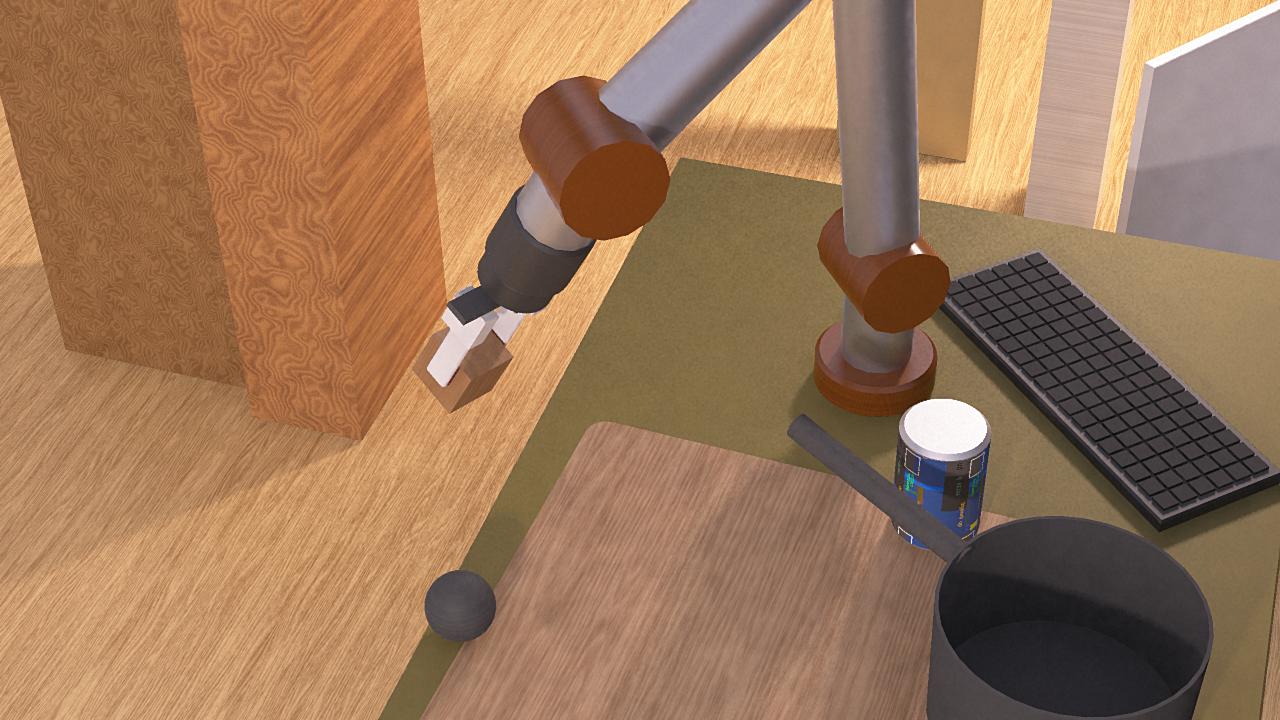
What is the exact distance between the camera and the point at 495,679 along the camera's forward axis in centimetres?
159.5

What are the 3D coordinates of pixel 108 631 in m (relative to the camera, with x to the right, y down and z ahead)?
(-0.674, 0.344, 2.593)

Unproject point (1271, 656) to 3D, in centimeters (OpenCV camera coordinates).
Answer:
(78.2, 36.7, 253.5)

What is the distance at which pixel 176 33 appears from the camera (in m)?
2.561

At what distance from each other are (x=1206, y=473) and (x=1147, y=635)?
0.214m

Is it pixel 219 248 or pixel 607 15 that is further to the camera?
pixel 607 15

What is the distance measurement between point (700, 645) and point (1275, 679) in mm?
1162

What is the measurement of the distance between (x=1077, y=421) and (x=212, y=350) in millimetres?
1500

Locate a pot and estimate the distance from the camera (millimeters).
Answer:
[1046,612], 1623 millimeters

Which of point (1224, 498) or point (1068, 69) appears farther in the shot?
point (1068, 69)

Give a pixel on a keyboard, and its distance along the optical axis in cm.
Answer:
(1106,390), 181.9 cm

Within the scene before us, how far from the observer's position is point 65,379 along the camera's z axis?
2968 mm

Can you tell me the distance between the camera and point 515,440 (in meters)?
2.855

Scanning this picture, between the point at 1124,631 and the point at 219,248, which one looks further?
the point at 219,248

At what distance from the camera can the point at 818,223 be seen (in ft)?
6.699

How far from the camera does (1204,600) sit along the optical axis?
1493 mm

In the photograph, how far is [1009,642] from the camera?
1.611 meters

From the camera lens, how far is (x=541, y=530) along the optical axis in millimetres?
1719

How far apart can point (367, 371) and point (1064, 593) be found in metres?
1.417
